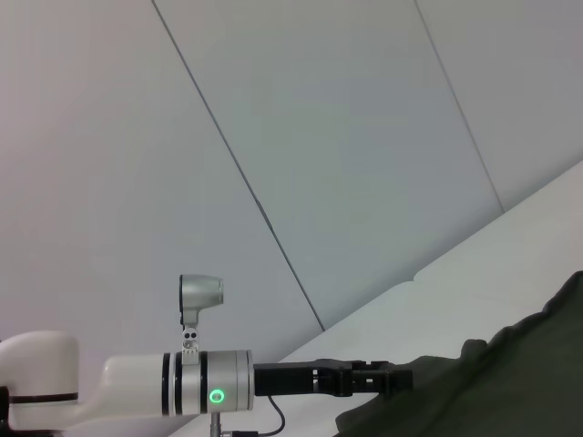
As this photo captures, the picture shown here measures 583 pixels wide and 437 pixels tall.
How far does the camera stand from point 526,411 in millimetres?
478

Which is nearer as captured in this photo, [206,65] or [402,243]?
[206,65]

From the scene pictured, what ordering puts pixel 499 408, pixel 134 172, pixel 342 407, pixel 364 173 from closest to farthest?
pixel 499 408 < pixel 342 407 < pixel 134 172 < pixel 364 173

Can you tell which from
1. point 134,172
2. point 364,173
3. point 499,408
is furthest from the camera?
point 364,173

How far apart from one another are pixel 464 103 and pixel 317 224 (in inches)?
12.98

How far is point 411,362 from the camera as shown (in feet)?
2.086

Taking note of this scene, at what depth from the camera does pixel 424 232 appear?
0.932m

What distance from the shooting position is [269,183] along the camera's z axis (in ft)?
2.733

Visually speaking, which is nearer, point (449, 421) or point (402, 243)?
point (449, 421)

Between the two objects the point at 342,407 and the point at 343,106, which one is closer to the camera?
the point at 342,407

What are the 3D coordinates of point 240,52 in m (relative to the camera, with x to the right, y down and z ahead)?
(-0.082, -0.243, 0.800)

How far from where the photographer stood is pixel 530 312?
62.8 centimetres

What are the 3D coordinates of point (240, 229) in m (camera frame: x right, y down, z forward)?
(-0.083, 0.014, 0.824)

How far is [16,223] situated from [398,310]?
0.530 m

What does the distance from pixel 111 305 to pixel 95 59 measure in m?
0.333

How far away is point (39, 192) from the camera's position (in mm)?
727

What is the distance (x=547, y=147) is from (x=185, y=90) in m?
0.646

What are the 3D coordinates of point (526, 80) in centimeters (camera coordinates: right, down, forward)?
(40.0, -24.4, 97.0)

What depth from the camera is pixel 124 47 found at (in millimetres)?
746

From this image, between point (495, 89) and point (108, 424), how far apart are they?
81.2cm

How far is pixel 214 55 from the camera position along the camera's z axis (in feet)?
2.585

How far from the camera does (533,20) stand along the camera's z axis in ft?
3.155

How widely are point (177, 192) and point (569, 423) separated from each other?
556mm
